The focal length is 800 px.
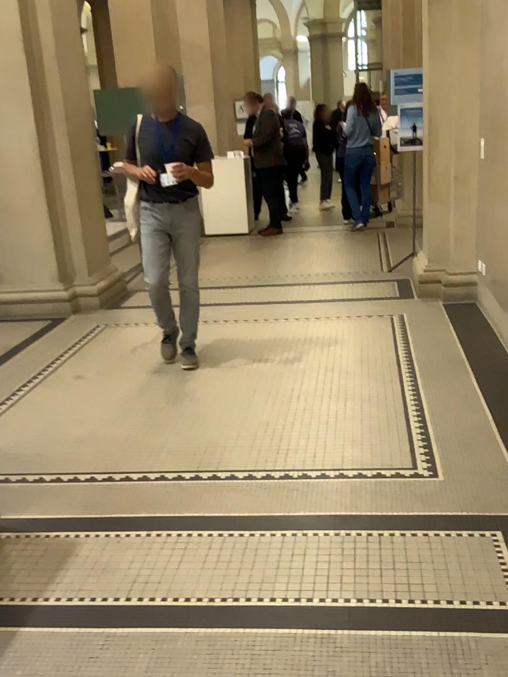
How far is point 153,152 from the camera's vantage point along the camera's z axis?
4796mm

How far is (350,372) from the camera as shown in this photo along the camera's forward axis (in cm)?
469

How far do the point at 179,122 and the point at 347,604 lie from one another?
3253 millimetres

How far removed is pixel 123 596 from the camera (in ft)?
8.61

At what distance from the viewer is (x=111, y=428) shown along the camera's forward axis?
13.5ft

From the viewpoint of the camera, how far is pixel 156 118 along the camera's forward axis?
4808 mm

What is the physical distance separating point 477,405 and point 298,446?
3.33 feet

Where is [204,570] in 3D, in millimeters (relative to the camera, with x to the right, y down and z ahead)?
(-170, 808, 2752)

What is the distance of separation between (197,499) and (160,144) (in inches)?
93.7

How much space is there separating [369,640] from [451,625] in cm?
26

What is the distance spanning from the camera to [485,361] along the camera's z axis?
4.75 metres

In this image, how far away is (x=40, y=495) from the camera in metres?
3.40

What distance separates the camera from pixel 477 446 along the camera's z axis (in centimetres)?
359

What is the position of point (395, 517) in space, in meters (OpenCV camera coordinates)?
(0.54, 0.69, 3.02)

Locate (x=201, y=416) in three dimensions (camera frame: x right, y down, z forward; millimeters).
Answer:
(-275, 412, 4164)

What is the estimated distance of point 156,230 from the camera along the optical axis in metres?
4.91
